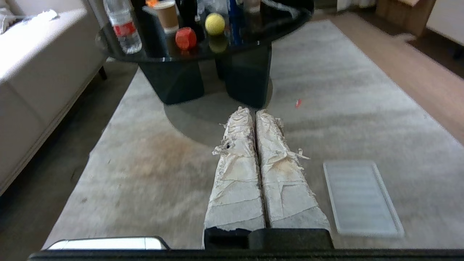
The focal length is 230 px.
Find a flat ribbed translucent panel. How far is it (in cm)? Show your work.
Location: (362, 198)
Endpoints: (331, 206), (388, 193)
Apparent size = √((388 - 331)² + (206 - 193)²) = 58 px
True size ≈ 19.6 cm
Depth = focal length × true size / apparent size = 230 × 19.6 / 58 = 77.7 cm
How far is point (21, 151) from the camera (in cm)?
87.6
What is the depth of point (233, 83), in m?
1.158
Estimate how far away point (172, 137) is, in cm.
110.3
